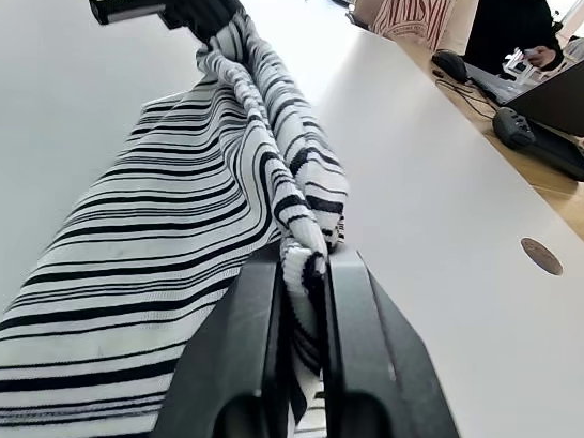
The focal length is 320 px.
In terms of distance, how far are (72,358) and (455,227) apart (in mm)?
310

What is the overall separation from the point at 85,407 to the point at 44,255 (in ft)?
0.264

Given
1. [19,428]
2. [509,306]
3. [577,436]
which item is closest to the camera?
[19,428]

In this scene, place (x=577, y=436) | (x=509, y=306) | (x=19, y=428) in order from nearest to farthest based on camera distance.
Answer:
1. (x=19, y=428)
2. (x=577, y=436)
3. (x=509, y=306)

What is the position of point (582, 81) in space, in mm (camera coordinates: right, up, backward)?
(574, 271, -614)

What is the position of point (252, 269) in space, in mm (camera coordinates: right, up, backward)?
(-9, -11, -73)

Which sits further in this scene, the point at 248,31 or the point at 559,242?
the point at 559,242

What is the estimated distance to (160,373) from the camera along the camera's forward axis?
13.9 centimetres

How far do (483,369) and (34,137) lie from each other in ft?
1.089

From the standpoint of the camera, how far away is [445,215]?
322 millimetres

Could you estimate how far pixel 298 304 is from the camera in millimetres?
73

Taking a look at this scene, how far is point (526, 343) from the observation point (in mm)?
233

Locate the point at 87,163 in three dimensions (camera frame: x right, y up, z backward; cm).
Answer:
(-13.1, 3.6, -21.8)

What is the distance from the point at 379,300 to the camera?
0.214 ft

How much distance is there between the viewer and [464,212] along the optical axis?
33.8cm

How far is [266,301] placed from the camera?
66 mm

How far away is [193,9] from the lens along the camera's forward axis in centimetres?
20.9

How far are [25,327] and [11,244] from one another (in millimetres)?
51

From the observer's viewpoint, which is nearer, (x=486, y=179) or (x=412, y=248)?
(x=412, y=248)

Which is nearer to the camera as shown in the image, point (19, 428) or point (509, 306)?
point (19, 428)

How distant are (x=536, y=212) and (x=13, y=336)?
0.496m

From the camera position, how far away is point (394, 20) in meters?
1.070

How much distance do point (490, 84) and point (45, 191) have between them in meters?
0.940
